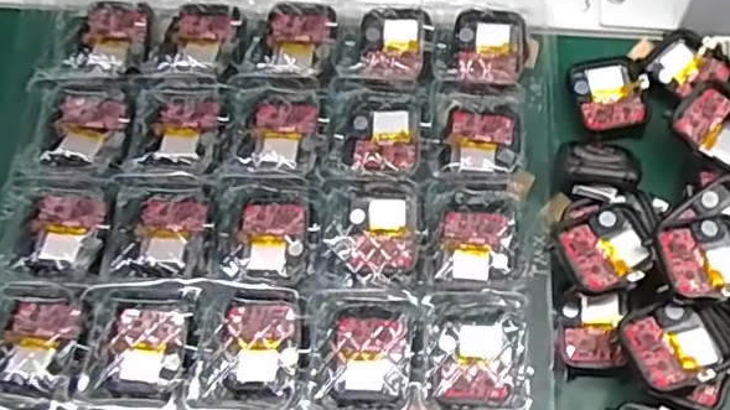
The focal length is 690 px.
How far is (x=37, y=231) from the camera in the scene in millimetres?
345

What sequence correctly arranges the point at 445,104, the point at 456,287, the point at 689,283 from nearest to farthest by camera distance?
the point at 689,283 < the point at 456,287 < the point at 445,104

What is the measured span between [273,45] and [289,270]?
0.13 m

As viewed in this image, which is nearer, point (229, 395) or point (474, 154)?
point (229, 395)

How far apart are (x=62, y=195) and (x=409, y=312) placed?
0.574 feet

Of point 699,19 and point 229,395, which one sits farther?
point 699,19

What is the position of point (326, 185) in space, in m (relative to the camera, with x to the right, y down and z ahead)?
(-0.017, -0.008, 0.332)

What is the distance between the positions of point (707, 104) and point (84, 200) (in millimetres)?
299

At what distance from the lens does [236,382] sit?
303 mm

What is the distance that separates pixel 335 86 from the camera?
0.36 metres

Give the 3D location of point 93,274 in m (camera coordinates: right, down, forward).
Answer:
(-0.121, 0.033, 0.327)

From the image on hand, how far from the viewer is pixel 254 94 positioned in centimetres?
36.2

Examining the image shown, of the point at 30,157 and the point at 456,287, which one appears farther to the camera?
the point at 30,157

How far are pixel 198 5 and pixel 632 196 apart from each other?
245 mm

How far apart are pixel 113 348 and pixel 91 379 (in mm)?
16

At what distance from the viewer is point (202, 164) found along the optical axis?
1.135ft

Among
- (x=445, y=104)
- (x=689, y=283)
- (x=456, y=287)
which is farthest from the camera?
(x=445, y=104)

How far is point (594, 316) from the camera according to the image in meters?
0.30

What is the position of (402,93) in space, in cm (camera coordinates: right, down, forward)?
(2.0, -5.5, 35.5)

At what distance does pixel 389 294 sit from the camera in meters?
0.31

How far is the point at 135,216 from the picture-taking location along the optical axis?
13.50 inches

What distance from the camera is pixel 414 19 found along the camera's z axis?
37.5 centimetres

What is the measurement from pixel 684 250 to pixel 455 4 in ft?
0.57
